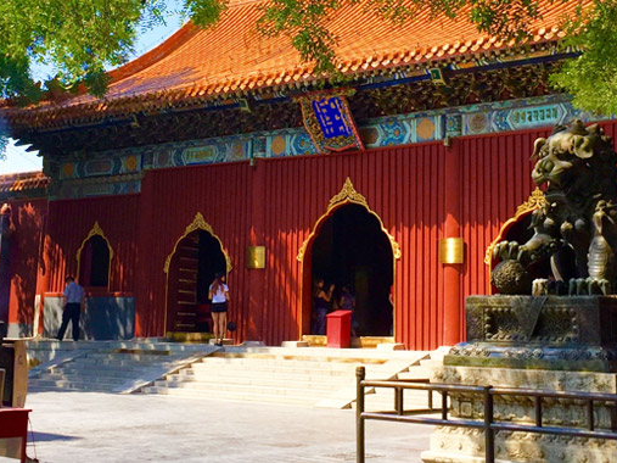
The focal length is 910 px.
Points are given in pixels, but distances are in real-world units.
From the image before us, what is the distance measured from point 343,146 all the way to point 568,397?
34.0ft

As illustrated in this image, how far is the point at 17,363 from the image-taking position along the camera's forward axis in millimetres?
7039

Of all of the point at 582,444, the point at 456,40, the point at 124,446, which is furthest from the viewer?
the point at 456,40

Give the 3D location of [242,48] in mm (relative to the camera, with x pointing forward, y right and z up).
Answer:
(17204, -1240, 3460)

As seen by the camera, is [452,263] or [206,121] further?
[206,121]

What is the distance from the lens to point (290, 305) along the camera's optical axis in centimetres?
1486

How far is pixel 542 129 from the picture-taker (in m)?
12.8

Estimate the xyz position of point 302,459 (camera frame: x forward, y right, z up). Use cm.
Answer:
(643, -4, -161)

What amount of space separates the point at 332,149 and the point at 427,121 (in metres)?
1.67

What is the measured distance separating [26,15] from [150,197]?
10082mm

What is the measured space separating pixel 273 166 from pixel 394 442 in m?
8.56

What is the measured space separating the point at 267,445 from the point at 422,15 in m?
9.88

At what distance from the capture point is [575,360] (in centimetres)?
525

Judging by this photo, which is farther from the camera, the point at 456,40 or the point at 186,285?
the point at 186,285

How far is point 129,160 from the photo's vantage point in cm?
1716

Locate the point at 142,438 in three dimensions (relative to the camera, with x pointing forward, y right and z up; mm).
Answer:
(7673, -1391, -1734)

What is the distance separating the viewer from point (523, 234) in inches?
602

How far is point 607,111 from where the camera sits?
7.61m

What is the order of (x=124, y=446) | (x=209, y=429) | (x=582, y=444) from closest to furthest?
(x=582, y=444) → (x=124, y=446) → (x=209, y=429)

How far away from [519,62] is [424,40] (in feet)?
5.50

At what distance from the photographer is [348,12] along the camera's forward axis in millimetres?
16987

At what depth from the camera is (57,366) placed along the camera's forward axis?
1489cm

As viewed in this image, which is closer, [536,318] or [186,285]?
[536,318]
